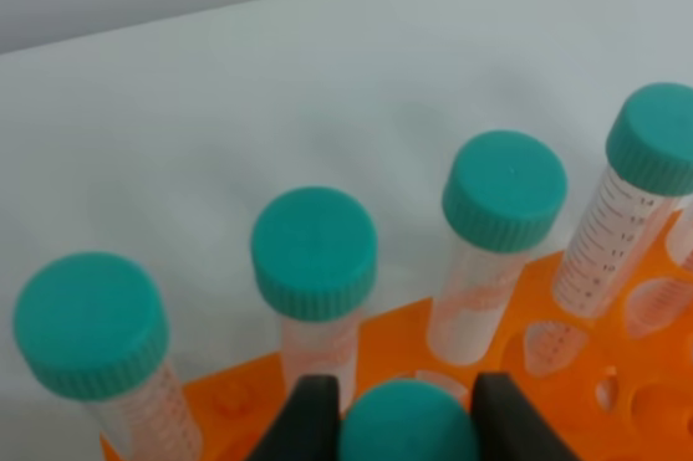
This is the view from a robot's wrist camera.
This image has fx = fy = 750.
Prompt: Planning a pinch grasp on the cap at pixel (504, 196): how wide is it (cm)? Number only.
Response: 2.1

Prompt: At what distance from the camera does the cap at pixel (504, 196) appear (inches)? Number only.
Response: 5.5

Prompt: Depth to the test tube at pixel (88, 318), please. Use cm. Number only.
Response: 12.0

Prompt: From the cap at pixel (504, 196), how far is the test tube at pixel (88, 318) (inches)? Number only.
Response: 2.9

